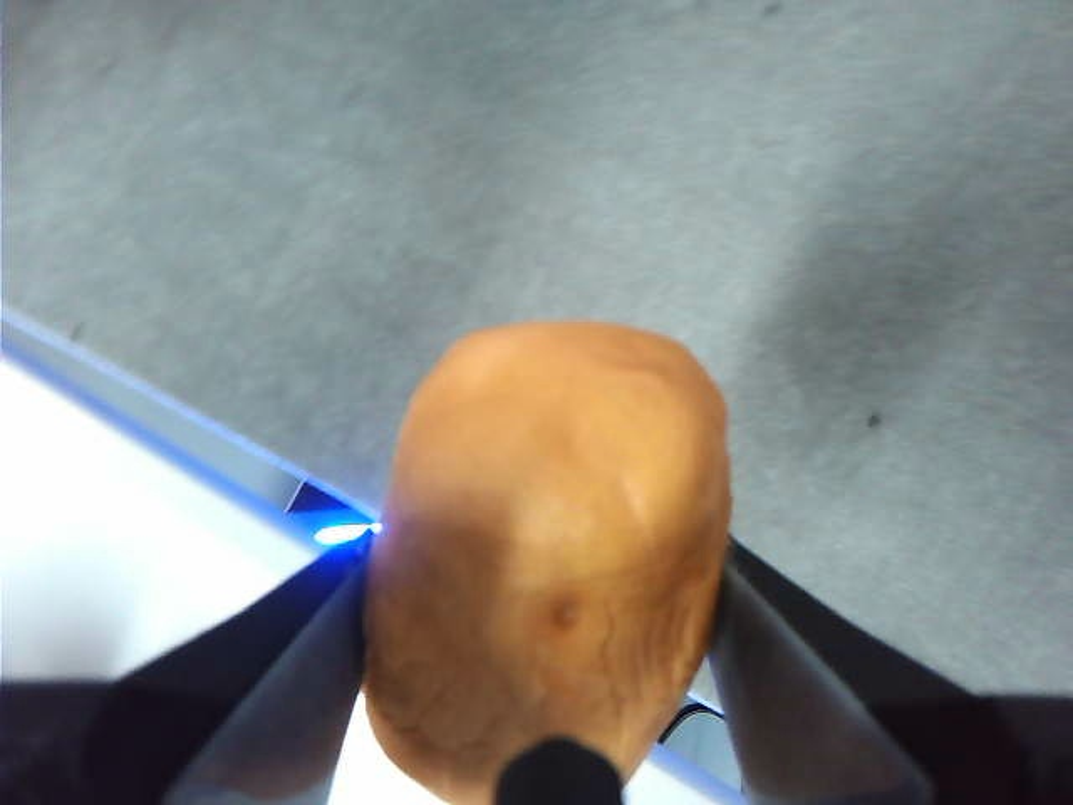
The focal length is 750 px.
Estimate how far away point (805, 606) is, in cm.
10.3
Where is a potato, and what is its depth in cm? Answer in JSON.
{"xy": [545, 562], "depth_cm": 9.4}
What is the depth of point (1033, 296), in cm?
28.5
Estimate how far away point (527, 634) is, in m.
0.094
